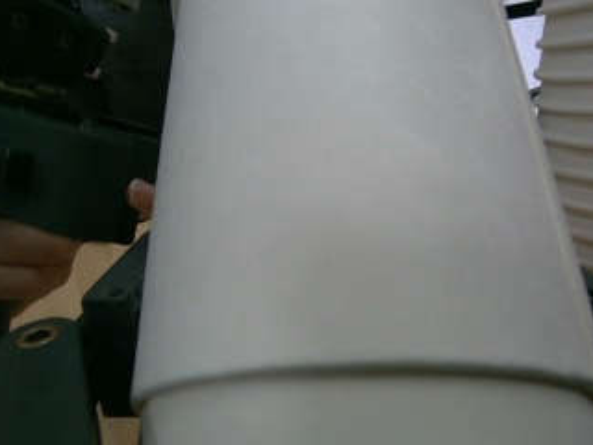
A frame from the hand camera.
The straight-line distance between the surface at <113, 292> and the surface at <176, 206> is 0.9 inches.
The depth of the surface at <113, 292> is 3.2 inches.
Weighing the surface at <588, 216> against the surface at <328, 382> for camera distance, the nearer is the surface at <328, 382>.
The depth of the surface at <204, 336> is 2.4 inches.
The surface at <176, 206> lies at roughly 2.9 inches from the camera.
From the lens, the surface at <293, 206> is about 2.5 inches away.
